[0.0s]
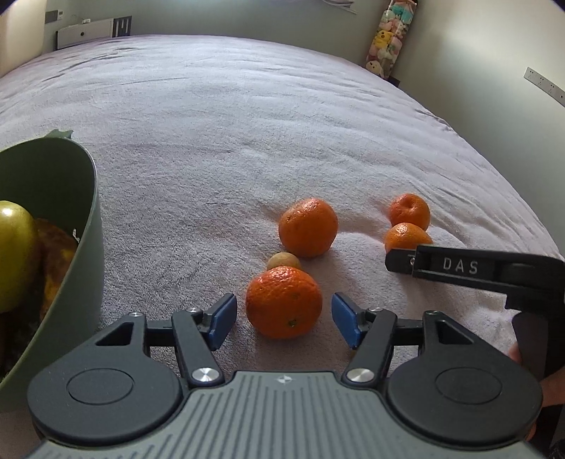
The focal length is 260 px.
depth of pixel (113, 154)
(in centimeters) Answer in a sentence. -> From the viewpoint of this photo, pixel (113, 154) is 23.7 cm away.
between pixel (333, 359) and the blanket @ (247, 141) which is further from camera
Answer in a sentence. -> Of the two, pixel (333, 359) and the blanket @ (247, 141), the farther is the blanket @ (247, 141).
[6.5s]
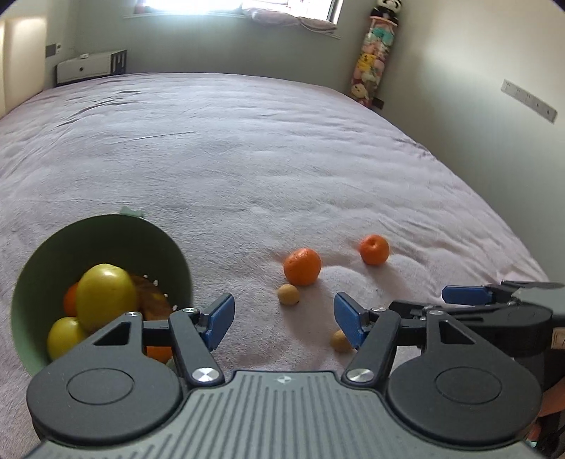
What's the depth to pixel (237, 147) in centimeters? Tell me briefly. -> The image puts pixel (237, 147) at a depth of 55.6 cm.
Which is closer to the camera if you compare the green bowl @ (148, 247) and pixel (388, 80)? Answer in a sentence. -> The green bowl @ (148, 247) and pixel (388, 80) differ in depth, and the closer of them is the green bowl @ (148, 247).
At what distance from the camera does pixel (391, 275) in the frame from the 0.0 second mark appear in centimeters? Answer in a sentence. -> The image puts pixel (391, 275) in the frame from the 0.0 second mark at a depth of 20.9 cm.
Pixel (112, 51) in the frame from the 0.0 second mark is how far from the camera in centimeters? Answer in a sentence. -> The range from the camera to pixel (112, 51) in the frame from the 0.0 second mark is 61.7 cm.
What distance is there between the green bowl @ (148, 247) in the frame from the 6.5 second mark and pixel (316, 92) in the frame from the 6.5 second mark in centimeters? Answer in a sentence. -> The direct distance between the green bowl @ (148, 247) in the frame from the 6.5 second mark and pixel (316, 92) in the frame from the 6.5 second mark works out to 127.7 cm.
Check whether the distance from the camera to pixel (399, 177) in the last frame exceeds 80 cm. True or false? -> false
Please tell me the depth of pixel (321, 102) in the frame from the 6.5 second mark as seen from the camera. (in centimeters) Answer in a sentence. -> The range from the camera to pixel (321, 102) in the frame from the 6.5 second mark is 105.5 cm.
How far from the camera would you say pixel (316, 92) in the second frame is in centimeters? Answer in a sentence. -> The depth at pixel (316, 92) in the second frame is 122.5 cm.
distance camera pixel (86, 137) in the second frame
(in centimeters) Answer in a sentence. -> Pixel (86, 137) in the second frame has a depth from the camera of 50.0 cm.
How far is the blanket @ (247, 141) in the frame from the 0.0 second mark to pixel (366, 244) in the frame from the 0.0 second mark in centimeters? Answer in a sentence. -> From the blanket @ (247, 141) in the frame from the 0.0 second mark to pixel (366, 244) in the frame from the 0.0 second mark it is 18.6 cm.
